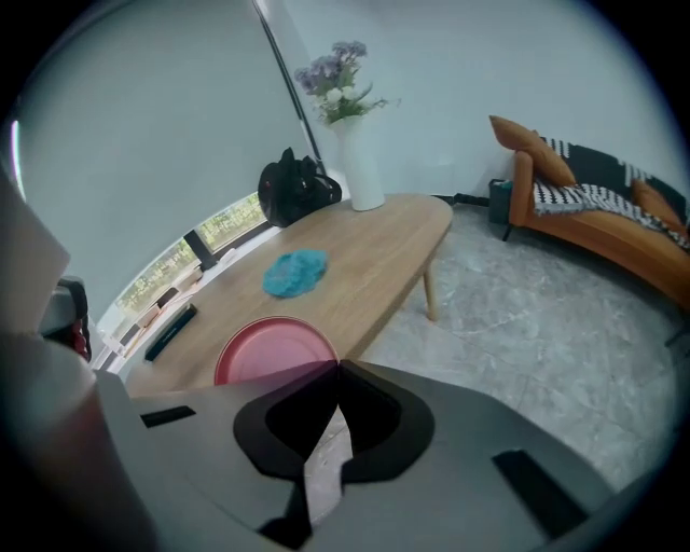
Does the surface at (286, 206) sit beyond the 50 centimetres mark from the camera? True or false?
true
